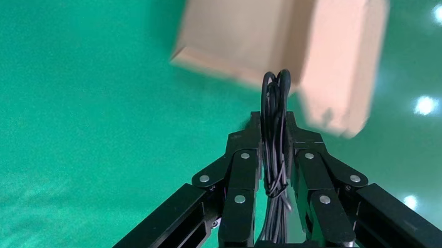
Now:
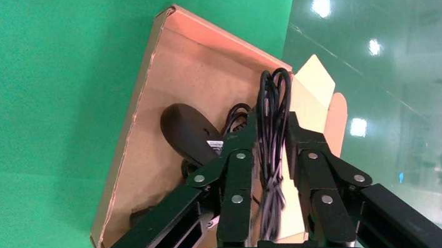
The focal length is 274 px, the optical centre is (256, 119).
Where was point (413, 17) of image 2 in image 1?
out of view
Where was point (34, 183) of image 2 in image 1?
[141, 13]
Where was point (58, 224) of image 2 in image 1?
[158, 47]
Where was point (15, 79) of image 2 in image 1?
out of view
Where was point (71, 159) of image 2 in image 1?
[163, 1]
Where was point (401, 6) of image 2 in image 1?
out of view
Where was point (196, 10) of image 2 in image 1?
out of view
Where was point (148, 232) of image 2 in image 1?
on the gripper
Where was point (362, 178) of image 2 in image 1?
on the gripper
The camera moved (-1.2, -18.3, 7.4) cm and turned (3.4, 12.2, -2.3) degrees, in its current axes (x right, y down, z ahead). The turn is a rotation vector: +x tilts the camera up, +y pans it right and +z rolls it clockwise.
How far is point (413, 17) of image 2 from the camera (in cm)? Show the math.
Same point in image 1: out of view, so can't triangulate
Depth by eye ≈ 203.5 cm
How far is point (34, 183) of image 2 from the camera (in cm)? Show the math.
Same point in image 1: (141, 13)
Lens distortion: small
Without the rotation = (141, 13) rotated by (-3.4, -12.2, 2.3) degrees = (73, 14)
Disparity in y = 14 - 183 = -169 px
Pixels from centre = 14 - 119 = -105 px
Depth = (focal length · move down - pixels from centre · move ahead) / disparity = (274 · (-18.3) - (-105) · 7.4) / (-169) = (-5014.2 - (-777)) / (-169) = -4237.2 / (-169) = 25.1 cm
